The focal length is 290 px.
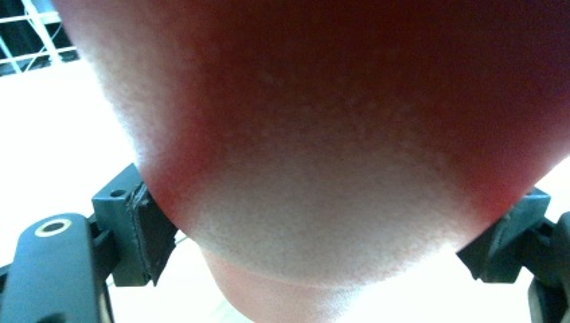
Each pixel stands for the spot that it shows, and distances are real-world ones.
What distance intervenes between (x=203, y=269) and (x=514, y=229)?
176 mm

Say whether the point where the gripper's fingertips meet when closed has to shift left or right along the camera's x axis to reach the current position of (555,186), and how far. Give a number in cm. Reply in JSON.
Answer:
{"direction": "right", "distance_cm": 25.5}

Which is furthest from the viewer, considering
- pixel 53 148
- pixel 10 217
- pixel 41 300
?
pixel 53 148

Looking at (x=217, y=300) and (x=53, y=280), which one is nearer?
(x=53, y=280)

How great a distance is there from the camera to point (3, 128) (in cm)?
28.1

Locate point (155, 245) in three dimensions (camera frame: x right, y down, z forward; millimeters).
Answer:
(-35, 22, 78)

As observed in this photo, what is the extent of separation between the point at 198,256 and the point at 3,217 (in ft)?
0.48

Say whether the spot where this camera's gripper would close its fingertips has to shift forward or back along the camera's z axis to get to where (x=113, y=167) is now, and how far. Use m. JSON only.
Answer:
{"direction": "forward", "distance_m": 0.144}

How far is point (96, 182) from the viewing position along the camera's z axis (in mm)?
239

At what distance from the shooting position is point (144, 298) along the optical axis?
17.9 cm

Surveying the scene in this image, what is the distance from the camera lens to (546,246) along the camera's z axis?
2.59 inches

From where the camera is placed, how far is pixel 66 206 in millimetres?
219

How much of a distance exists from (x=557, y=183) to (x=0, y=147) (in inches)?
20.57

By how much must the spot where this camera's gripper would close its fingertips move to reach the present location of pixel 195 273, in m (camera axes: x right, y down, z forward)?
(-0.064, 0.079, 0.085)

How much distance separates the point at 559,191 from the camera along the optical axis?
0.27 metres

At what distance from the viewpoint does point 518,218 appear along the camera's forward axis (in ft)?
0.23

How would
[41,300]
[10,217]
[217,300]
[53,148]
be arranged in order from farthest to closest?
[53,148] > [10,217] > [217,300] > [41,300]

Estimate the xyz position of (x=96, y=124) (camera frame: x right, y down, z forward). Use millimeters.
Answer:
(-191, -38, 293)

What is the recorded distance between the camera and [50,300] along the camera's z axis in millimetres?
48

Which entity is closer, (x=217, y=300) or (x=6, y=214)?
(x=217, y=300)

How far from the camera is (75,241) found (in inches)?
2.39

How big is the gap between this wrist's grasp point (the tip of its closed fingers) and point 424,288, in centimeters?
15.6

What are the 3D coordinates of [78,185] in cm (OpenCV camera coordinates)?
(-16.8, 1.9, 23.6)

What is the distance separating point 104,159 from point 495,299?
0.32 metres

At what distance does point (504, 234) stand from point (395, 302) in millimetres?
141

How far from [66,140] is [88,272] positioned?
28.0cm

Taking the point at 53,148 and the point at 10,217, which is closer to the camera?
the point at 10,217
